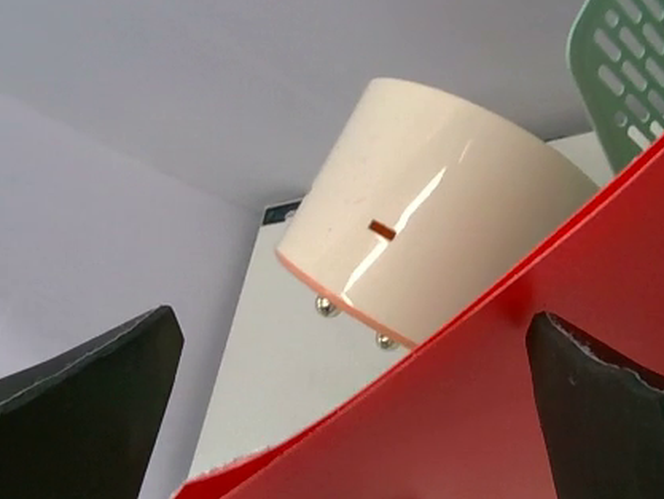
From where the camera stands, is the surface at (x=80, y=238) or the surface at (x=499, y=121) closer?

The surface at (x=499, y=121)

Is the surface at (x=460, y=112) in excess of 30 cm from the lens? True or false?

True

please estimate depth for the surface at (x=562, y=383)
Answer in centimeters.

12.3 cm

